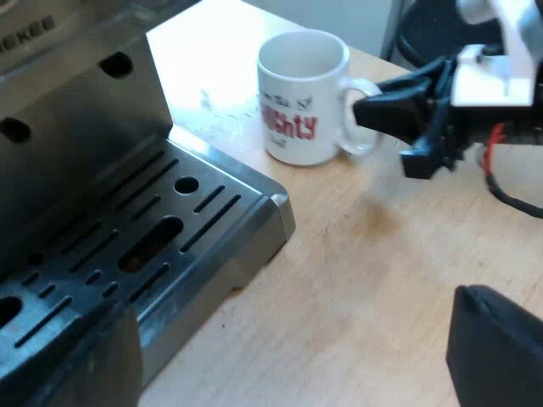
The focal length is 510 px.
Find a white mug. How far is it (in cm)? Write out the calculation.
Location: (302, 93)
Edges: (315, 30), (324, 161)
Size in pixels = sqrt((324 - 315)^2 + (161 - 30)^2) = 131 px
Actual size ≈ 11.7 cm
Depth = focal length * actual size / size in pixels = 510 * 11.7 / 131 = 45.5 cm
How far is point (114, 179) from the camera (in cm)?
39.5
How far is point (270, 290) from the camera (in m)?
0.41
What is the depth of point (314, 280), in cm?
41.3
